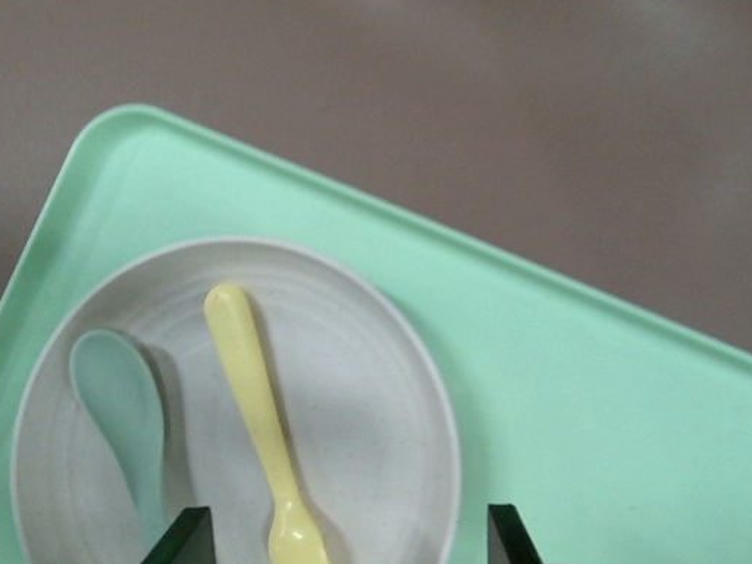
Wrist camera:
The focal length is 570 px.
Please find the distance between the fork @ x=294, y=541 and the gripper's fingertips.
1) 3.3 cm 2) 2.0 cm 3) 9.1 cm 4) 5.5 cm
3
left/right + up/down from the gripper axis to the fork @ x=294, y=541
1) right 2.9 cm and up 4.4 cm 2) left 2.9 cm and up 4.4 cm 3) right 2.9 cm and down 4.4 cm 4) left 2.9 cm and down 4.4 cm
4
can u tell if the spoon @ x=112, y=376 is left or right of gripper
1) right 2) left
2
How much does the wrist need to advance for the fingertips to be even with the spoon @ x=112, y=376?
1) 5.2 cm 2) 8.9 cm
2
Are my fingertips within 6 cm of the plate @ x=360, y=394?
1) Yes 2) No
2
